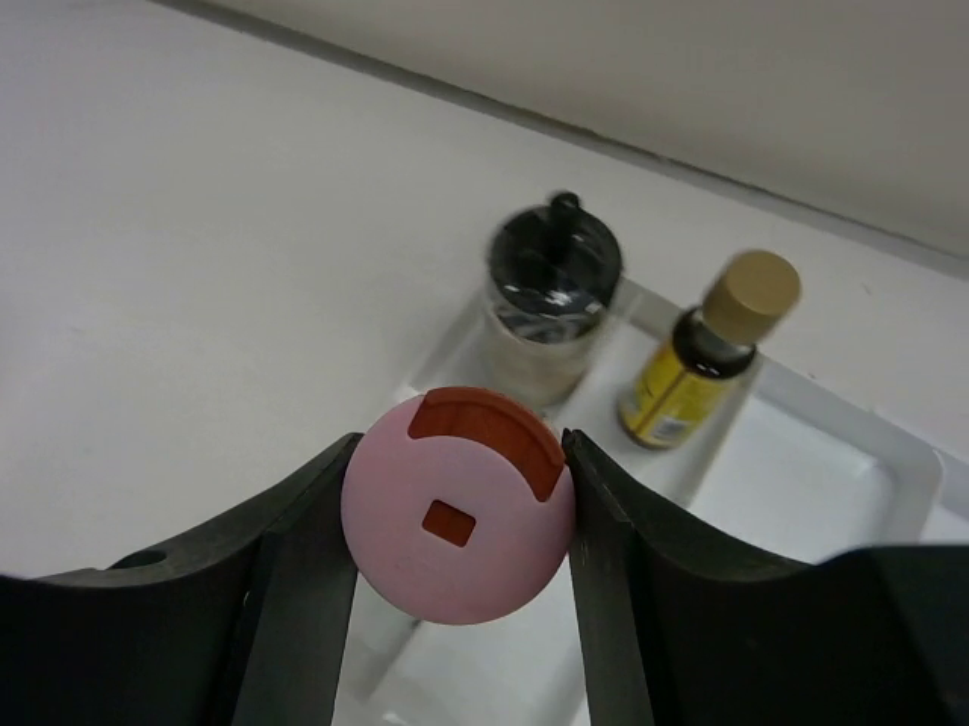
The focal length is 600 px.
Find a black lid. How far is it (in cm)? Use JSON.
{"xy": [556, 257], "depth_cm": 25.5}
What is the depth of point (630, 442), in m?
0.340
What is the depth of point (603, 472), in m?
0.111
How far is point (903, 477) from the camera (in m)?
0.327
